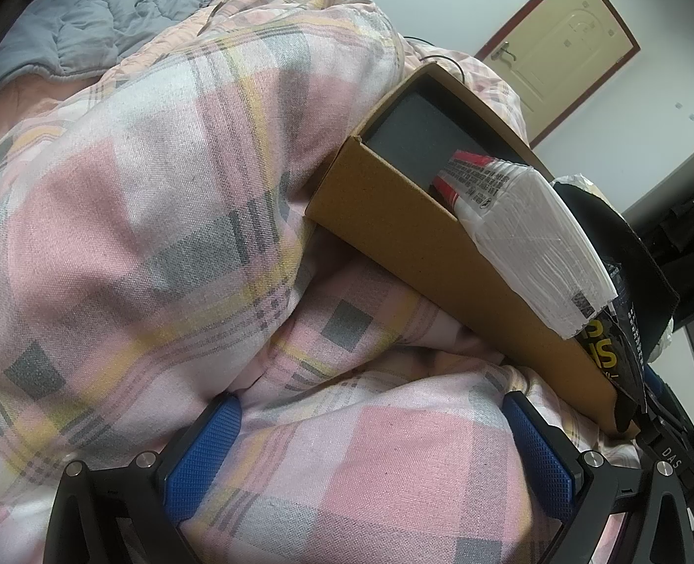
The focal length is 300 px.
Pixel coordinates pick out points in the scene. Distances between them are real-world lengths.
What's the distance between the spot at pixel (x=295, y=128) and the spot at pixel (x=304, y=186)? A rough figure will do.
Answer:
2 cm
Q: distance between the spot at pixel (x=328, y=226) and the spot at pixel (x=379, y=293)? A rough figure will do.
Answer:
3 cm
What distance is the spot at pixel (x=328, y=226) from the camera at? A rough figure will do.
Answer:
10 cm
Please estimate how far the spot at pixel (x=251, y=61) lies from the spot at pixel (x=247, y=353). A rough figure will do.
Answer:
9 cm
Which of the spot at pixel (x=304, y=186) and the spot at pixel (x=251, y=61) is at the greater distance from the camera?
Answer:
the spot at pixel (x=304, y=186)
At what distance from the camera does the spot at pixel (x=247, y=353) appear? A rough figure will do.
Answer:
9 cm
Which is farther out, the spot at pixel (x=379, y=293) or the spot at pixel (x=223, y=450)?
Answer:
the spot at pixel (x=379, y=293)
